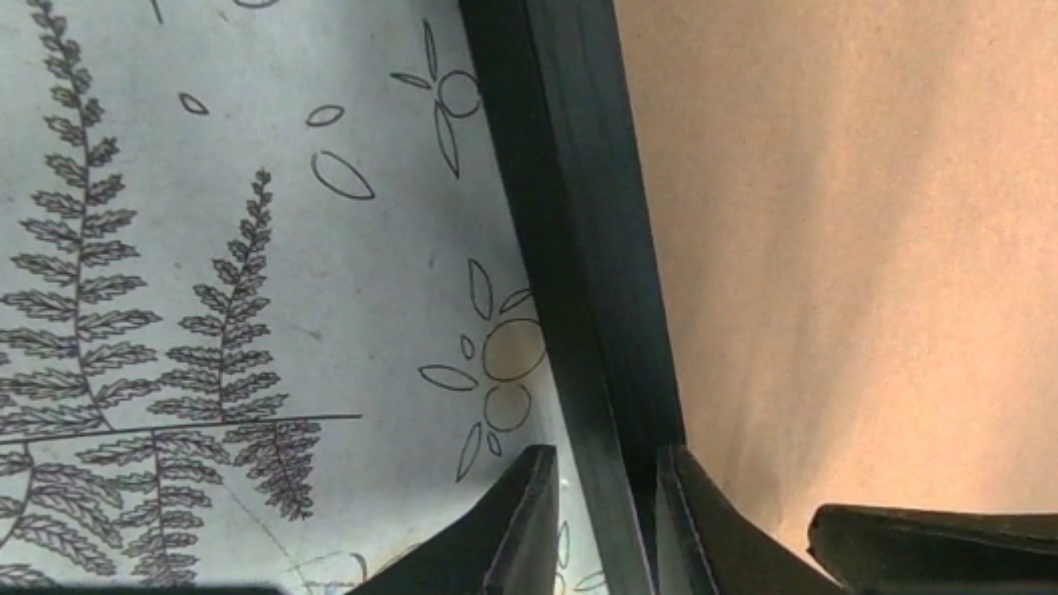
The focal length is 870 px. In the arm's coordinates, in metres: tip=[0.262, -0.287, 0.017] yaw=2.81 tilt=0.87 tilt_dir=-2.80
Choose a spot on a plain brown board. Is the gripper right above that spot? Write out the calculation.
Plain brown board: at (930, 31)
Going straight down, the gripper lands at: (606, 454)
Offset right in the image ~ 0.095 m
Offset up in the image ~ 0.068 m
Image right, in the arm's axes = (cos(yaw), sin(yaw)) = (cos(2.81), sin(2.81)) = (-0.946, 0.326)
Image up, in the arm's axes = (-sin(yaw), cos(yaw)) = (-0.326, -0.946)
Move = offset right * image right + offset up * image up = 0.095 * (-0.946, 0.326) + 0.068 * (-0.326, -0.946) = (-0.112, -0.033) m
Target = tip + move = (0.262, -0.287) + (-0.112, -0.033) = (0.150, -0.320) m
Distance to move = sqrt((-0.112)**2 + (-0.033)**2) = 0.117 m
Lined up (within 0.02 m)? 0.117 >= 0.02, so no
